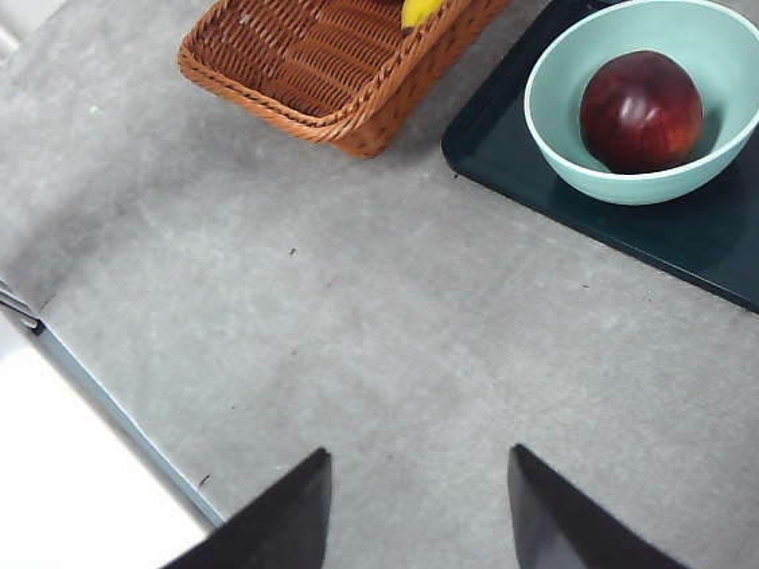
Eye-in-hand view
1. To center the teal bowl at (727,59) on the gripper's axis, what sideways and vertical motion is required?
A: right by 15.9 centimetres, up by 8.4 centimetres
B: right by 15.9 centimetres, down by 8.4 centimetres
C: left by 15.9 centimetres, up by 8.4 centimetres
D: left by 15.9 centimetres, down by 8.4 centimetres
A
2. The basket at (327,70) sideways from the fingers: how far?
A: left by 6.9 centimetres
B: right by 6.9 centimetres
A
3. Up-down offset from the TCP line to the basket at (327,70), per the wrist camera?
A: up by 8.3 centimetres
B: down by 8.3 centimetres
A
4. Along the tool's pointing axis, how far past the tip is the dark tray at (751,236)?
A: 20.6 centimetres
B: 13.7 centimetres
A
5. What is the lateral distance, with direction, from the gripper tips to the dark tray at (751,236)?
A: right by 17.3 centimetres
B: left by 17.3 centimetres
A
6. How far past the fingertips, in the pointing direction, is the teal bowl at (727,59)?
A: 46.3 centimetres
B: 23.6 centimetres
B
7. From this vantage point, how far off is the basket at (327,70)?
A: 19.4 centimetres
B: 46.8 centimetres
C: 30.1 centimetres
D: 12.5 centimetres
B
